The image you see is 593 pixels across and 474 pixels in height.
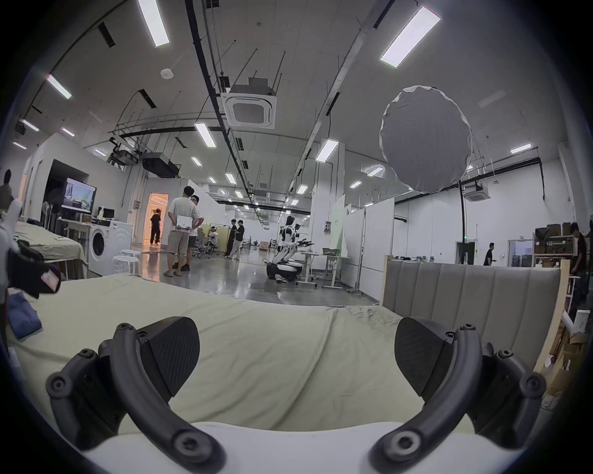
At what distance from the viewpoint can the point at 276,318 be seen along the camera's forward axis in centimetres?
81.0

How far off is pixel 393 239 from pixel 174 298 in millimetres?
2847

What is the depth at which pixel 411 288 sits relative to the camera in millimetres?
859

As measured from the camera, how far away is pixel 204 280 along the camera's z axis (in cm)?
295.9

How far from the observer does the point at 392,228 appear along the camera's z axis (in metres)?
2.54

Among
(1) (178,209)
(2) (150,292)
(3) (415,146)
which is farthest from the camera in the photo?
(1) (178,209)

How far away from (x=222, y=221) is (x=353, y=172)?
587.9cm

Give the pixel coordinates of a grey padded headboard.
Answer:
(465, 298)

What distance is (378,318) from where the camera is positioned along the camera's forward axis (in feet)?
2.86

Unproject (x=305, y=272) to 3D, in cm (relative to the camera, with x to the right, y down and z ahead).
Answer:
(23.6, 90.0, 442.6)

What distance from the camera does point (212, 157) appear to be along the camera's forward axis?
6.16 meters

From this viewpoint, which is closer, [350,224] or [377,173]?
[350,224]

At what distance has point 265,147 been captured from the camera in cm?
613.3

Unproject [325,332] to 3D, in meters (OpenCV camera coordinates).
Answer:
(0.129, 0.420, 0.701)

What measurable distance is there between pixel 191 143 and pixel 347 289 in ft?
23.76

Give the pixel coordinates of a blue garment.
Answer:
[21,316]

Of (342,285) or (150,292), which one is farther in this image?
(342,285)

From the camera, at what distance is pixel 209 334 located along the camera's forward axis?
52.7 centimetres

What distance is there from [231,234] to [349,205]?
4608 millimetres
